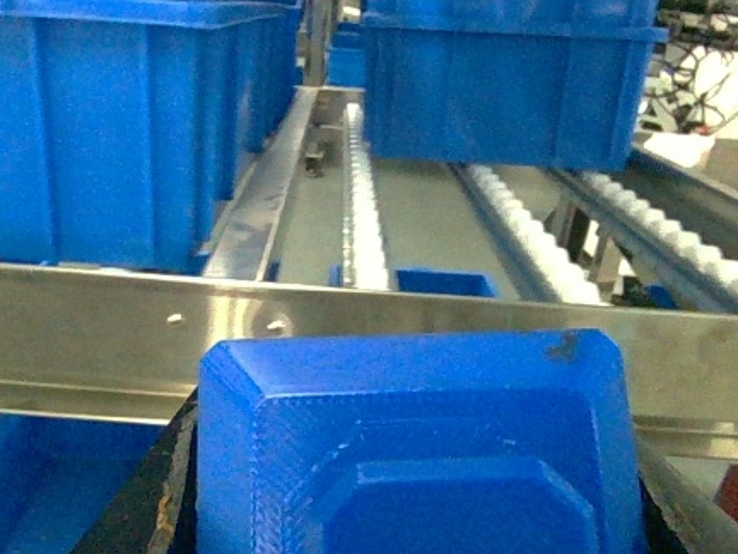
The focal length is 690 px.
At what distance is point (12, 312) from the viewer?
1.309 feet

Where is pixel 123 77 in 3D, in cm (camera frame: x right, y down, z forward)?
(-14.7, -12.0, 40.4)

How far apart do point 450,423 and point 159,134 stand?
1.300ft

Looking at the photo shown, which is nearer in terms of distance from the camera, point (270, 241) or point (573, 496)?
point (573, 496)

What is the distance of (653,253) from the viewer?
2.284ft

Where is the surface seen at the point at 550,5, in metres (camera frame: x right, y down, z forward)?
(0.209, -0.313, 0.797)

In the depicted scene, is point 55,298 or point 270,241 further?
point 270,241

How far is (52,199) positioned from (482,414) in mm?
428

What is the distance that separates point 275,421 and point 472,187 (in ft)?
2.54

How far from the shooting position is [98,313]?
0.40 m

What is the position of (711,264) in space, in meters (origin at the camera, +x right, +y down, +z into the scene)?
(0.295, -0.012, 0.611)

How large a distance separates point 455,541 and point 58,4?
0.40 metres

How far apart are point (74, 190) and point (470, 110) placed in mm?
539

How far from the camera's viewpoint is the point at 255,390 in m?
0.07

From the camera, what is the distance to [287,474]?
6.6 centimetres

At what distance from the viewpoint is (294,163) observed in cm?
70.0

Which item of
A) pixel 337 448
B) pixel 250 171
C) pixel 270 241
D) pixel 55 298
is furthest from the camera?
pixel 250 171

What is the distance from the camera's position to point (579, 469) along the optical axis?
7.1cm

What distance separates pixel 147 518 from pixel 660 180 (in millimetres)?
871

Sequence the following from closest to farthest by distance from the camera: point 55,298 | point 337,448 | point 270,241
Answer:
point 337,448 → point 55,298 → point 270,241

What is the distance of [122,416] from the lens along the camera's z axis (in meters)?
0.43

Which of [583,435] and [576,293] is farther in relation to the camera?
[576,293]

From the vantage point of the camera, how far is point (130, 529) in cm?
6.8
